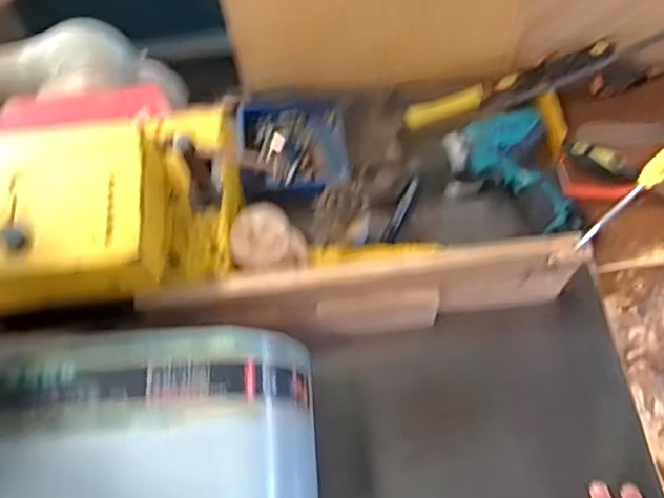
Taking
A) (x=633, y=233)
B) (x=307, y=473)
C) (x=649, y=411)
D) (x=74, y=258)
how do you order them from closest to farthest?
(x=74, y=258) → (x=307, y=473) → (x=649, y=411) → (x=633, y=233)

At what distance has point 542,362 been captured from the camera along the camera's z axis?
693mm

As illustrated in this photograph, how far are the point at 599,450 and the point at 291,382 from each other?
0.347 meters

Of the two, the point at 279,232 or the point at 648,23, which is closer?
the point at 279,232

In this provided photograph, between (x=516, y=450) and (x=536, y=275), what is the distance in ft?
0.625

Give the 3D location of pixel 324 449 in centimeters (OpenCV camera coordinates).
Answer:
(-0.8, 21.7, 66.9)

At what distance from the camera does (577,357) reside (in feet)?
2.307

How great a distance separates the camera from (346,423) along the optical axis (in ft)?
2.341

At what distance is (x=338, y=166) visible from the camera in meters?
0.821

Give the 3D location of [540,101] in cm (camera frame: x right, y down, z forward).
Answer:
(28.3, -20.0, 83.2)

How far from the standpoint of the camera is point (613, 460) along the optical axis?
0.662 metres

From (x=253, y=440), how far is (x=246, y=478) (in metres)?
0.033

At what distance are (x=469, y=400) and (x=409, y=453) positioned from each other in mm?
87

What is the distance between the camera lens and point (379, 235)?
784mm

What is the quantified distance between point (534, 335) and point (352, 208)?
254 millimetres

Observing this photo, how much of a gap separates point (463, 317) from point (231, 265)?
0.273 m

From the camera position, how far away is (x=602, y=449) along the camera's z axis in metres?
0.668

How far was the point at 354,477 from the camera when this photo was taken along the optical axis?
2.199 feet

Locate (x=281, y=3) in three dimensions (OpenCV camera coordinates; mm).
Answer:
(-60, -292, 737)

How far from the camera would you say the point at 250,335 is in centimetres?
60.2

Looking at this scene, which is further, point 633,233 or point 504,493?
point 633,233

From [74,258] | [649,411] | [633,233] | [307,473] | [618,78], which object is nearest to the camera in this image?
[74,258]
